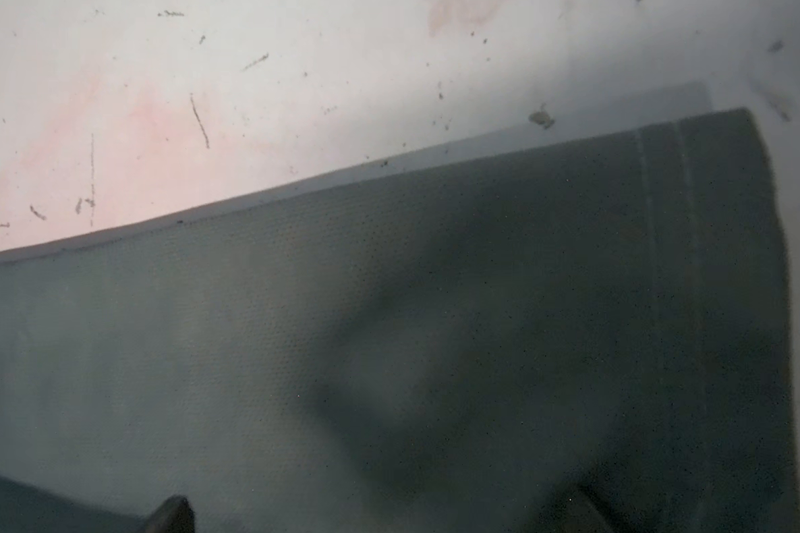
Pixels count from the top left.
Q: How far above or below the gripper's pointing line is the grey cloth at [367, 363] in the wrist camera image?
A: up: 1.3cm
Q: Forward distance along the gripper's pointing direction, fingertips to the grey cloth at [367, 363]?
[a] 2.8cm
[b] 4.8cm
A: [a] 2.8cm
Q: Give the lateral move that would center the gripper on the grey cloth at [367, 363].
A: right: 0.1cm
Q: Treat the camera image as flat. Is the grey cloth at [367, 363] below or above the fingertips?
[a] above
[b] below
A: [a] above
